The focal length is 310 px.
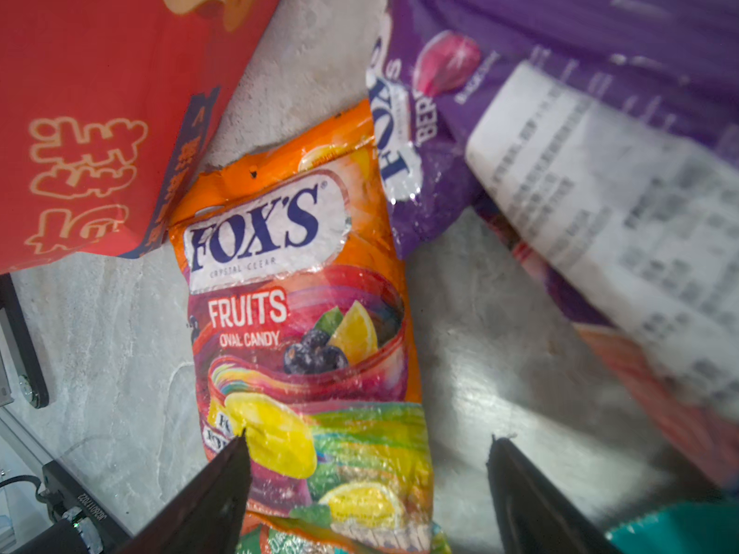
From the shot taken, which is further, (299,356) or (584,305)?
(299,356)

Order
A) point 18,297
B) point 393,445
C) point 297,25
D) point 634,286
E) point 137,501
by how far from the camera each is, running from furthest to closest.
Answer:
point 18,297
point 137,501
point 297,25
point 393,445
point 634,286

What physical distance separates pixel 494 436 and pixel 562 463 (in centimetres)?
2.2

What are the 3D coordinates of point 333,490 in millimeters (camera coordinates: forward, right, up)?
(110, -13, -71)

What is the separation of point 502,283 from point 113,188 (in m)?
0.149

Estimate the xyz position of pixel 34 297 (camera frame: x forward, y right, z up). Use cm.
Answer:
(30.2, -32.3, -1.9)

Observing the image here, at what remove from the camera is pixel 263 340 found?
11.6 centimetres

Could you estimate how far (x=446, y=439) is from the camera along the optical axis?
0.127 meters

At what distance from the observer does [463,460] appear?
125mm

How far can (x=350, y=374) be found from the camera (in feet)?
0.340

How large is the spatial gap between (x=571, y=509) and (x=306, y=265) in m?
0.092

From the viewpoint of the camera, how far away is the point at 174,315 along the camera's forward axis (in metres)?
0.198

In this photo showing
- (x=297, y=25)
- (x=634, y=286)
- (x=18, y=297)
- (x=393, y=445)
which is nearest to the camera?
(x=634, y=286)

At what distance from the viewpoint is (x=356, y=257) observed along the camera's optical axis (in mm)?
100

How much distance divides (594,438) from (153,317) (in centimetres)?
24.5

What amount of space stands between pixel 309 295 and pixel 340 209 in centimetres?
2.9

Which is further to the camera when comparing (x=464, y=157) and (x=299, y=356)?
(x=299, y=356)

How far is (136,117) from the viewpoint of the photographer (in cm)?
10.8

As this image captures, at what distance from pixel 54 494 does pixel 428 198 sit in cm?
50.6

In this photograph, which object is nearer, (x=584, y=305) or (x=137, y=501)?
(x=584, y=305)

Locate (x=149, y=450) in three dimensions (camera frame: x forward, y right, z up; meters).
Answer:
(0.247, -0.174, -0.128)

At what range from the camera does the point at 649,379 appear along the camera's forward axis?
0.061 m

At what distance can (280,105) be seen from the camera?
13.3cm
